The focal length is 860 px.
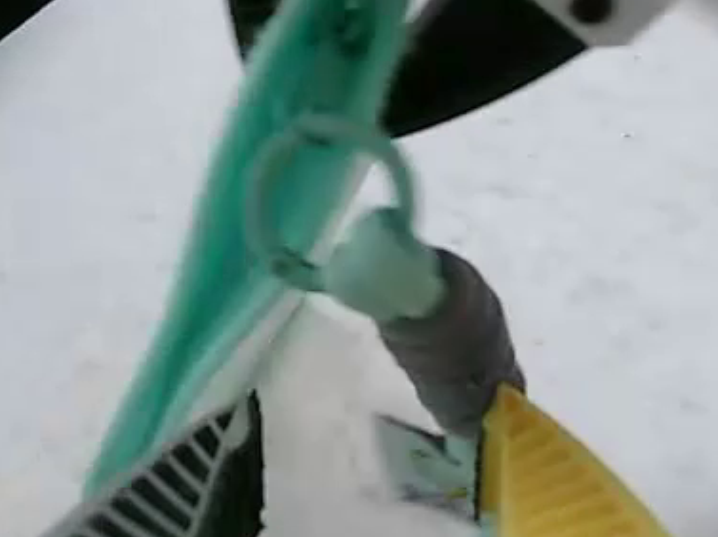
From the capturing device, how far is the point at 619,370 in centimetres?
28.7

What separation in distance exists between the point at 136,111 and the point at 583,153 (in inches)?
8.88

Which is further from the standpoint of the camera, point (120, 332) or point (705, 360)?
point (120, 332)

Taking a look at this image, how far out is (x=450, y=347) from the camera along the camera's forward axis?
11.1 cm

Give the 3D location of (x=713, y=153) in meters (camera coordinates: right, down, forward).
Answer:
(0.136, -0.044, 0.339)

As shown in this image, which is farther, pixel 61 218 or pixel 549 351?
pixel 61 218

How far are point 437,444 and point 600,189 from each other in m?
0.125

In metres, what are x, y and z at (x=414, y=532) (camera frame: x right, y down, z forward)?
(0.017, 0.081, 0.266)

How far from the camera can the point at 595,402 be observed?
0.282m

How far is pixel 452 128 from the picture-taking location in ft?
1.243

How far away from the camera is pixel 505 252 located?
1.078 ft

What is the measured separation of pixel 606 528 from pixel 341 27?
73 mm

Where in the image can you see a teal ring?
(326, 193)

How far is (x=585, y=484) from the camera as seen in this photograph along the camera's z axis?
10.7 cm

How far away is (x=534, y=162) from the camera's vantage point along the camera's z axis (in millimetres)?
356

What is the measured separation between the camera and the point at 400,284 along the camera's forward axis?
3.92 inches

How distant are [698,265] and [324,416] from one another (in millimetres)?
140

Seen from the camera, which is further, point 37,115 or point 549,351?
point 37,115
